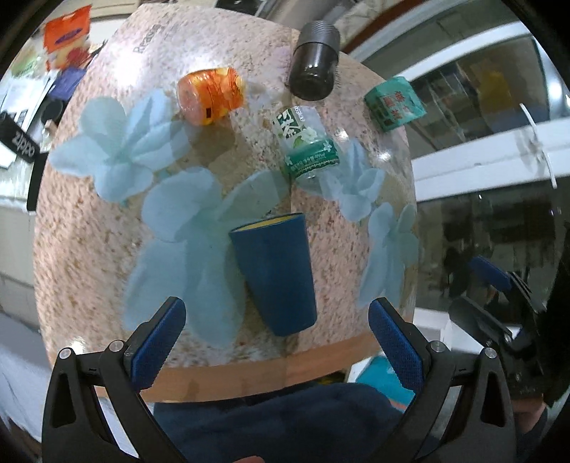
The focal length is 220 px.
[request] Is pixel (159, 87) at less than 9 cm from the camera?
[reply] no
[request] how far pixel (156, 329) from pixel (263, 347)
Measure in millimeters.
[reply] 197 mm
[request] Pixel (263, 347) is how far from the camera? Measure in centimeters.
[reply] 24.6 cm
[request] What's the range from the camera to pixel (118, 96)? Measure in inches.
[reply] 6.8 in
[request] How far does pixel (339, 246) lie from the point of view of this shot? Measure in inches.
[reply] 12.1 in
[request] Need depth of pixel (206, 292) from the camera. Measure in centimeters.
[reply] 22.2 cm
